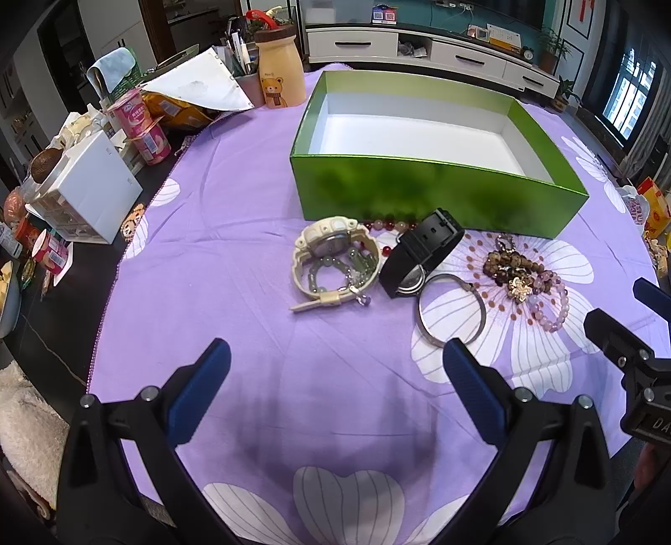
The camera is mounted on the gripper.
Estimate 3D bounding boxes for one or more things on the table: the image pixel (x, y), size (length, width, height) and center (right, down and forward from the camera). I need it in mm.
- black wristwatch: [420, 250], [52, 22, 62], [57, -7, 170] mm
- beige wristwatch: [343, 242], [65, 60, 39], [1, -6, 185] mm

